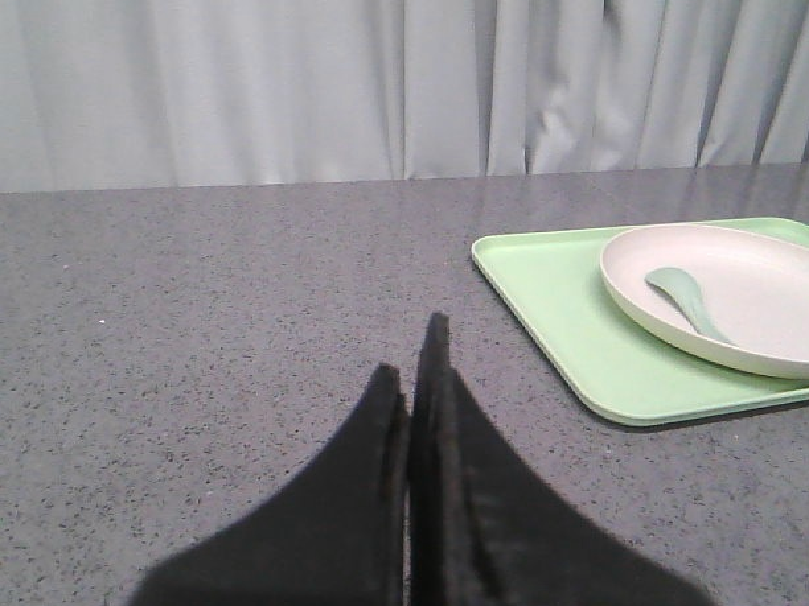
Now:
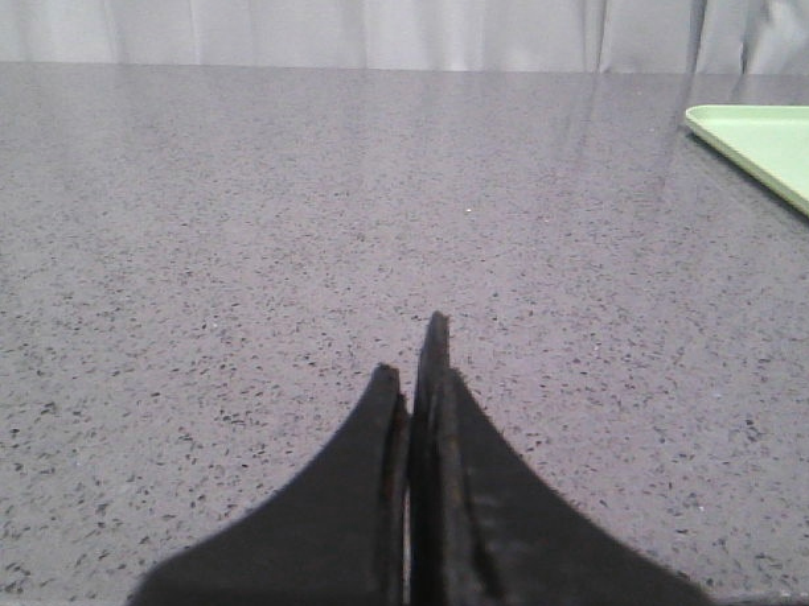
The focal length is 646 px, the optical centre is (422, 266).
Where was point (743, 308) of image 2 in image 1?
hidden
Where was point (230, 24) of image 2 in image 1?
[23, 151]
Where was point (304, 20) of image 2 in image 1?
[106, 144]
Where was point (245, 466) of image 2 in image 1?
out of view
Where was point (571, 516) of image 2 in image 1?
on the gripper
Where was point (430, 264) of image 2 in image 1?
[234, 484]
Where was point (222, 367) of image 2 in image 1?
out of view
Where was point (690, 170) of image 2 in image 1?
[472, 318]
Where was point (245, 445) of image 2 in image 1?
out of view
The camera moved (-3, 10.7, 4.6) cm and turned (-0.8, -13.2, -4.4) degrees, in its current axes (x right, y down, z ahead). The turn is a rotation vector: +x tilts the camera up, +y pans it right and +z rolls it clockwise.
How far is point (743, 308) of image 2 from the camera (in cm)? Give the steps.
Same point in image 1: hidden, so can't triangulate
Depth by eye ≈ 28.4 cm
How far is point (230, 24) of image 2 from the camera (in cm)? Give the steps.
Same point in image 1: (23, 151)
Lens distortion: small
Corrected for the turn = (23, 151) rotated by (0.8, 13.2, 4.4) degrees = (214, 132)
Disparity in y = 132 - 24 = 108 px
Pixels from centre = 132 - 266 = -134 px
Depth = (focal length * move down - pixels from centre * move ahead) / disparity = (646 * 10.7 - (-134) * 4.6) / 108 = (6912.2 - (-616.4)) / 108 = 7528.6 / 108 = 69.7 cm
